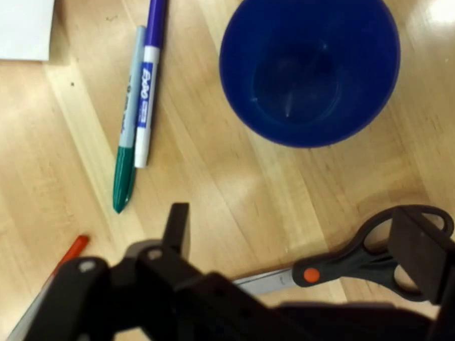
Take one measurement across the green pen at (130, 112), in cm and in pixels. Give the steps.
True size ≈ 13.9 cm
Endpoints: (121, 211), (139, 26)
Size in the image = sqrt((139 - 121)^2 + (211 - 26)^2) = 186 px
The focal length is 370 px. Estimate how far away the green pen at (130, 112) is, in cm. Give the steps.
Depth = focal length * true size / size in the image = 370 * 13.9 / 186 = 27.7 cm
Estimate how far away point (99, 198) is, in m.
0.296
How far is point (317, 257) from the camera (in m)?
0.269
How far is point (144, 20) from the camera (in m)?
0.273
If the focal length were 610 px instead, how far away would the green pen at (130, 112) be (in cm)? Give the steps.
Depth = focal length * true size / size in the image = 610 * 13.9 / 186 = 45.6 cm
